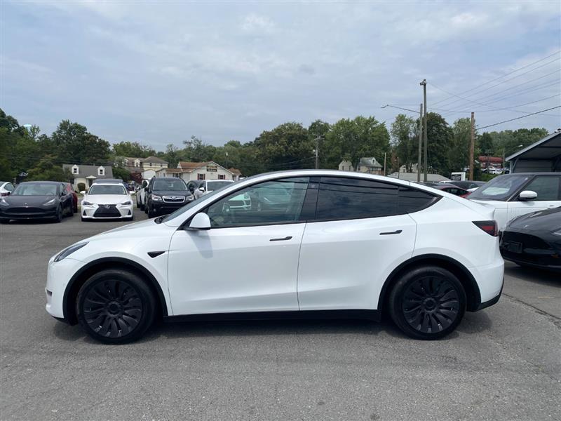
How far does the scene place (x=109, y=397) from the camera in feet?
10.1

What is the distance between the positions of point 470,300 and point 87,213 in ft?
46.2

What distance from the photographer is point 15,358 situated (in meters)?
3.71

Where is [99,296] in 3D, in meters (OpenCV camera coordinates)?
(-1.73, 0.82, 3.93)

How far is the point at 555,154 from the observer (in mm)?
16219

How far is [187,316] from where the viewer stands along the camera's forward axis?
3947 mm

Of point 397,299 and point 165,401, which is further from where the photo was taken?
point 397,299

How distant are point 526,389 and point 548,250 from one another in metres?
3.68

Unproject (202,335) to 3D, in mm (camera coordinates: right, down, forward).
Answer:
(-793, 1270, 4180)

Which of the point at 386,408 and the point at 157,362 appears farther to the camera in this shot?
the point at 157,362

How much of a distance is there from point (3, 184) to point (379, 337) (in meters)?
20.2

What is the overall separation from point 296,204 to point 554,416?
8.48 ft

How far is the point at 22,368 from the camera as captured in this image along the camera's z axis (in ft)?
11.6

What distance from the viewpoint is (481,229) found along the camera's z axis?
411 cm

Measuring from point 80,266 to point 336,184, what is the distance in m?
2.61

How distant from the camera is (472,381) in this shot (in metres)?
3.28

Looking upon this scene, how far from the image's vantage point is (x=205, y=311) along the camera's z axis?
12.9ft

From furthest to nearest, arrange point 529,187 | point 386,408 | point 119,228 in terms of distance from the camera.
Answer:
1. point 529,187
2. point 119,228
3. point 386,408

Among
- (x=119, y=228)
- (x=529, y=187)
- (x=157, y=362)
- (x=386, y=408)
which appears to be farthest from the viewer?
(x=529, y=187)

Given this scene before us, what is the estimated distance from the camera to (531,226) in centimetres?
650

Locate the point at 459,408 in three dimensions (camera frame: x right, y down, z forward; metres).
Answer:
(1.26, 1.39, 2.89)

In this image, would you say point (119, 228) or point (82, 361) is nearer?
point (82, 361)

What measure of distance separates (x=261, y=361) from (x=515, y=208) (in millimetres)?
6638
